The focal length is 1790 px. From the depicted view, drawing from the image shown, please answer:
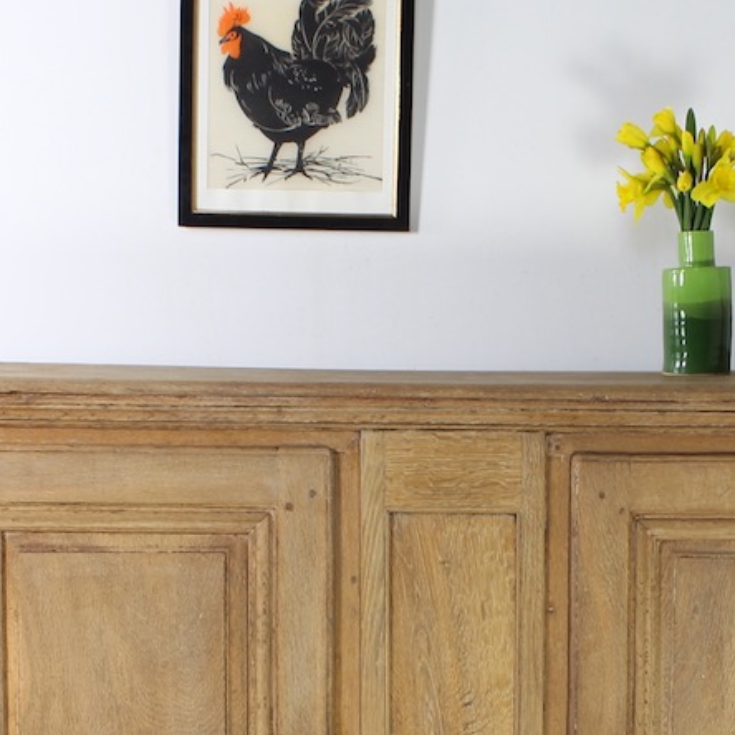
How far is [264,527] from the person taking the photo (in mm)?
2445

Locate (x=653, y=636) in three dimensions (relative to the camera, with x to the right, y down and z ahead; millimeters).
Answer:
(396, 372, 2446)

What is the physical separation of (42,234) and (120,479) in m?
0.60

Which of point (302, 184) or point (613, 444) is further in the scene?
point (302, 184)

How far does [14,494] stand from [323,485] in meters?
0.42

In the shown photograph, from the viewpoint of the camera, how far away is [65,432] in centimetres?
244

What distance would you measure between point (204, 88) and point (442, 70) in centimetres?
38

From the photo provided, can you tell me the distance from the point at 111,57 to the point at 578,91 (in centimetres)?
74

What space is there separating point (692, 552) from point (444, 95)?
87 centimetres

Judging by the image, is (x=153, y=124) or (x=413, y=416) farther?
(x=153, y=124)

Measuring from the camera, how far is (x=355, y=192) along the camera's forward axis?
9.39 ft

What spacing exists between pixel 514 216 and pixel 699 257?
0.33m

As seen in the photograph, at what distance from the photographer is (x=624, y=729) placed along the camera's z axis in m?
2.44

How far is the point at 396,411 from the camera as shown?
2426 mm

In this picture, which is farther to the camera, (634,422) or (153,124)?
(153,124)

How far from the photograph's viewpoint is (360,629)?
2.45 meters

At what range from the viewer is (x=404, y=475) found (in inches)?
95.8

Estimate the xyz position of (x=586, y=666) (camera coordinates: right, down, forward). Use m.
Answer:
(0.30, 0.41, 2.44)

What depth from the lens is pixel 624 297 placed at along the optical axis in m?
2.87

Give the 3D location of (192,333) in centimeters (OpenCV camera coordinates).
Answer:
(-28, -5, 288)

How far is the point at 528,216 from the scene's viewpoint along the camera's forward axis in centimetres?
287
